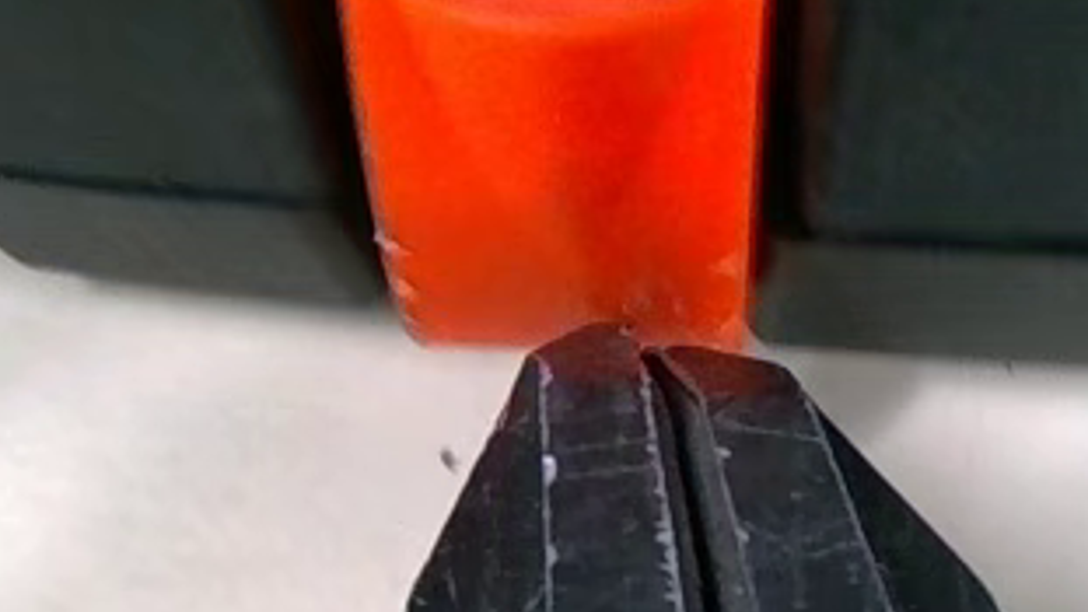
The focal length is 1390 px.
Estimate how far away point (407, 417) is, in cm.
12.5
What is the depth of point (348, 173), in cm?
10.0
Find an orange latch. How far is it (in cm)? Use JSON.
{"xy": [554, 124], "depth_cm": 8.8}
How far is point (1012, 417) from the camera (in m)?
0.12
